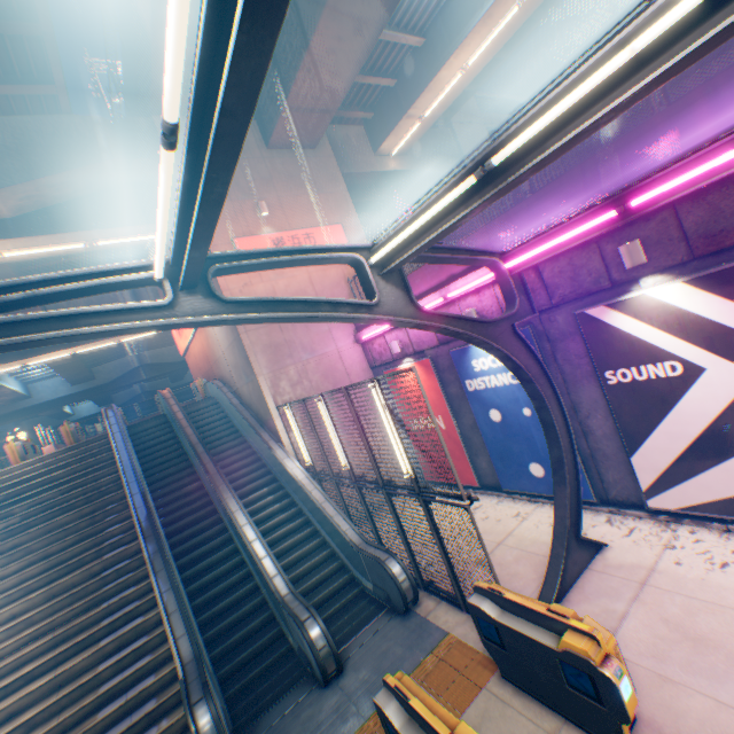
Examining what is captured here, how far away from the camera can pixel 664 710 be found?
4.43m

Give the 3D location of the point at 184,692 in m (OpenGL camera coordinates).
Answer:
(-3.01, -5.34, -6.03)

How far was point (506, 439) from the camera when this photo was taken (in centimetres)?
997

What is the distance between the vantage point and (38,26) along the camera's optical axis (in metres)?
8.65

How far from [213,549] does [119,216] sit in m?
11.2

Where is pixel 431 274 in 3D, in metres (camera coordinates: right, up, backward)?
(1.83, 2.61, -10.36)

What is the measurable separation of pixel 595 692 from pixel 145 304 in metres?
6.68

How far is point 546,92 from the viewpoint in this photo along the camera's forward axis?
969 inches

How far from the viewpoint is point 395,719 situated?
435 centimetres

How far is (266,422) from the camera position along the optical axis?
42.5ft

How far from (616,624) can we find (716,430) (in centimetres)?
363

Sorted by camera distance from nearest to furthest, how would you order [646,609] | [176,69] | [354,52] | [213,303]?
[176,69], [213,303], [646,609], [354,52]

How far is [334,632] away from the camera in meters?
7.93

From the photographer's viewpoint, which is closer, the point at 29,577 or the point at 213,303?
the point at 213,303

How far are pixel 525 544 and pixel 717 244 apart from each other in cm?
673

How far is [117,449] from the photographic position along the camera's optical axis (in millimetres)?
11719

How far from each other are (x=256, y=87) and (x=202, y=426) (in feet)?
47.2

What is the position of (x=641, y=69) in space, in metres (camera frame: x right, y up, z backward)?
(2.06, 2.23, -2.75)

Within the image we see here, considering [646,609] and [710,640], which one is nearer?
[710,640]

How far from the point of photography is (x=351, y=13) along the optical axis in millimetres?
9672

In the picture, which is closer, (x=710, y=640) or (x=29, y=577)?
(x=710, y=640)

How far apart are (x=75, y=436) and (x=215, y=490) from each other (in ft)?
30.6

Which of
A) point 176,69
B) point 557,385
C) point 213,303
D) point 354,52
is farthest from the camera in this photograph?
point 354,52
